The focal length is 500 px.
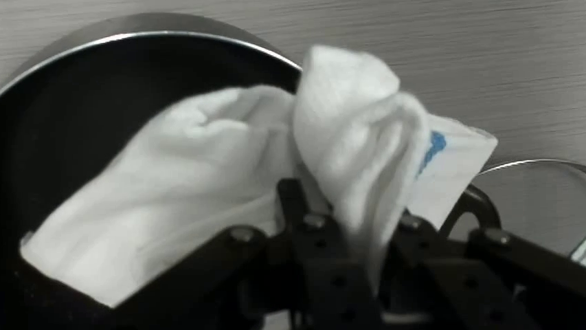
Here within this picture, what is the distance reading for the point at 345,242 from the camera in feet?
0.41

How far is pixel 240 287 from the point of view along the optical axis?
111 mm

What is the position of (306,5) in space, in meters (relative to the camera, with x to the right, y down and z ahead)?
(0.009, -0.108, 0.339)

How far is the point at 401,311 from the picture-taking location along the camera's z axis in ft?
0.40

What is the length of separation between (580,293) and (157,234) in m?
0.12

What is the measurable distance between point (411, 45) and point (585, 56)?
0.15 m

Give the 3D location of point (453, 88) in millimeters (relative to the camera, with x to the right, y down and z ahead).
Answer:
(121, -59, 396)

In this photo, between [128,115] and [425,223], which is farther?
[128,115]

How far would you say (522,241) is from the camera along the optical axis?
5.13 inches

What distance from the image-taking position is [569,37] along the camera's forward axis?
403 millimetres

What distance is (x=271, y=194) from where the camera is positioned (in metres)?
0.17

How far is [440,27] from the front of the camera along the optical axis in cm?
37.2

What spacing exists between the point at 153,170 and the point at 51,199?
219mm

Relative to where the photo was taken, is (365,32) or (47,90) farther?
(365,32)

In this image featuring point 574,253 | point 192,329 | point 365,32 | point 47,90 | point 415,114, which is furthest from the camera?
point 574,253

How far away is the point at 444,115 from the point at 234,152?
0.27 m

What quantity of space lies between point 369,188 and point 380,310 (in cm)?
5.2

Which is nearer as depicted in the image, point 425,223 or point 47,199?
point 425,223

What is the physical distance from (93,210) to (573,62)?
1.268ft

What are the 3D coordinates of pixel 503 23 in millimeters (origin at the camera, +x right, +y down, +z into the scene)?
(152, -104, 384)

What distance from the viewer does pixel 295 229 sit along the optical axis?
130mm

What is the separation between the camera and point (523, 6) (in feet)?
1.25

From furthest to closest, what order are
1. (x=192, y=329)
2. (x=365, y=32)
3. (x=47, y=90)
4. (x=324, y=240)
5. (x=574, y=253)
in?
1. (x=574, y=253)
2. (x=365, y=32)
3. (x=47, y=90)
4. (x=324, y=240)
5. (x=192, y=329)
